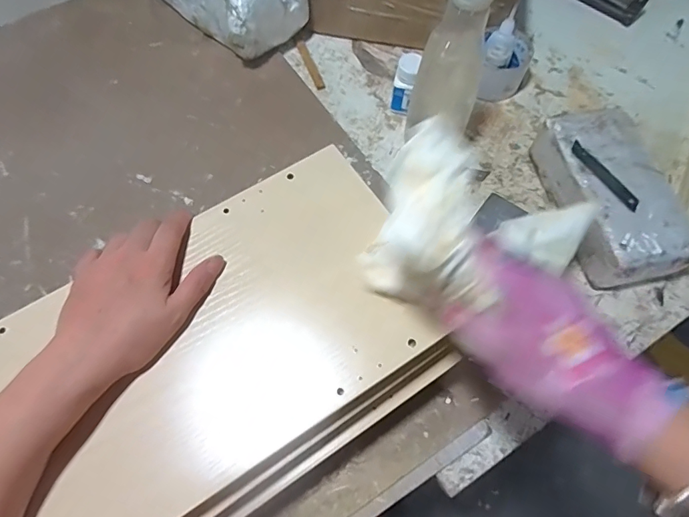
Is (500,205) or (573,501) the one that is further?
(573,501)

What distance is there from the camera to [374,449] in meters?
0.42

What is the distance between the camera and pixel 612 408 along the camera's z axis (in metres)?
0.23

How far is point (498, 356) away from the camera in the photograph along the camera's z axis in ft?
0.84

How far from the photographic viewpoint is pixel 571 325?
0.804 ft

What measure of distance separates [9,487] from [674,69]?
894 mm

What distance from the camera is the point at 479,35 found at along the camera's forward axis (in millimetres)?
451

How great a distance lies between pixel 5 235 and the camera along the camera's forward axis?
1.668ft

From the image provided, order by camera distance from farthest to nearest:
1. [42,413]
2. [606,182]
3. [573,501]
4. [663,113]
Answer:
1. [573,501]
2. [663,113]
3. [606,182]
4. [42,413]

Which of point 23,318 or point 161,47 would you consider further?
point 161,47

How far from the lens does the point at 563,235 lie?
1.343ft

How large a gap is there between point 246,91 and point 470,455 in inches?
21.00

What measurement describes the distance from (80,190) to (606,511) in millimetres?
1408

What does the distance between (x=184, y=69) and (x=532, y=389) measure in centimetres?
61.6

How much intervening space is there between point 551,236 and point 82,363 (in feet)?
1.30

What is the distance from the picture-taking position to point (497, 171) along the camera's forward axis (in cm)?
58.4

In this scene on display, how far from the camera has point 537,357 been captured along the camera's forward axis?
24.2cm

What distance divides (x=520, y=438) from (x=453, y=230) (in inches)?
10.97

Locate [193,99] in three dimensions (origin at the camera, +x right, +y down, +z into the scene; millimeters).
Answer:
(-210, -220, 596)

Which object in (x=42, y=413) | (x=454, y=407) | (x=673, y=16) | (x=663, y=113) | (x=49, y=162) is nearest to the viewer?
(x=42, y=413)

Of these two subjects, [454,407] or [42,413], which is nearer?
[42,413]

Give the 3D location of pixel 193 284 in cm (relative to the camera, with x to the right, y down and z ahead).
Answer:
(-11.4, 2.0, 32.5)

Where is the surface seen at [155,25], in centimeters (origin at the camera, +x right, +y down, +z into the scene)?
(-29.2, -36.1, 66.5)
